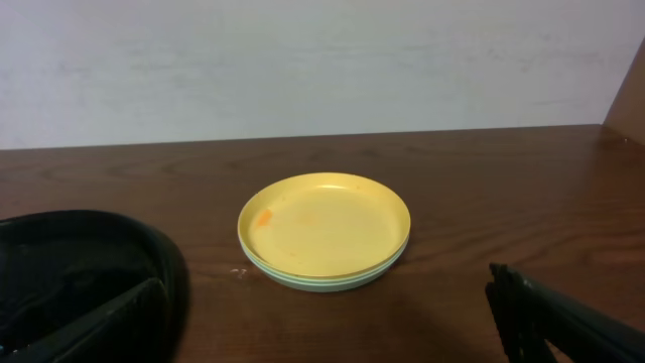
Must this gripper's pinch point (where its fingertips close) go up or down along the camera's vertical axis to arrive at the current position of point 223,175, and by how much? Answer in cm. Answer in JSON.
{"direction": "up", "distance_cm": 4.1}

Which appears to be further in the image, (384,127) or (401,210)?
(384,127)

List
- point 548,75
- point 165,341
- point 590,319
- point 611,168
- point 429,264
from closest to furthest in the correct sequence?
point 590,319, point 165,341, point 429,264, point 611,168, point 548,75

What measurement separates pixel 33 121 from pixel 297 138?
0.48 m

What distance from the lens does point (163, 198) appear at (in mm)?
448

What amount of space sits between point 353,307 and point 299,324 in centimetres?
4.9

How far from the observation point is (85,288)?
312 millimetres

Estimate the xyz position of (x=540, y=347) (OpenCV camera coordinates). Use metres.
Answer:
(0.048, 0.036, 0.070)

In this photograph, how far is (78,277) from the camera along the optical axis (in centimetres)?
32.4

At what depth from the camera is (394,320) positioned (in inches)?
10.85

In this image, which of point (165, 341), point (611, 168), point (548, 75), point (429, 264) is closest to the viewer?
point (165, 341)

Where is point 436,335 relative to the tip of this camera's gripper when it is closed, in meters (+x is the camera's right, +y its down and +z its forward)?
(0.095, 0.090, 0.167)

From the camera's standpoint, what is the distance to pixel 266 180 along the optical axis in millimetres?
479

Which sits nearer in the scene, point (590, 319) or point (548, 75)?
point (590, 319)

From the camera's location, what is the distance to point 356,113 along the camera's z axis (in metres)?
0.59

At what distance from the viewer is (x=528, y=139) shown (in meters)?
0.56

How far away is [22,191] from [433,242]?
0.58m

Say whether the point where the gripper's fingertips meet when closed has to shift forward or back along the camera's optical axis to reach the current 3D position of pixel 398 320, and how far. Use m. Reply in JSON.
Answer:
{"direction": "forward", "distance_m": 0.181}

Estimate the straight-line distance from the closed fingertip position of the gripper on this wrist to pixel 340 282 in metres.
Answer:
0.20

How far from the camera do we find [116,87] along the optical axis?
0.56m

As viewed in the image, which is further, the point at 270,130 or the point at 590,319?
the point at 270,130

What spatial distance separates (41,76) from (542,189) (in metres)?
0.80

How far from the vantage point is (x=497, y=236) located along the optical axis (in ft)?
1.18

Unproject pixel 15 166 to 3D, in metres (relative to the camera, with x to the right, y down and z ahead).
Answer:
(-0.513, -0.022, 0.547)

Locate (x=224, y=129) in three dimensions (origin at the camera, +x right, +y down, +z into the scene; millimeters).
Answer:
(-175, -93, 601)

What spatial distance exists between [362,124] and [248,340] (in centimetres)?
43.3

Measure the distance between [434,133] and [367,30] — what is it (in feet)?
0.72
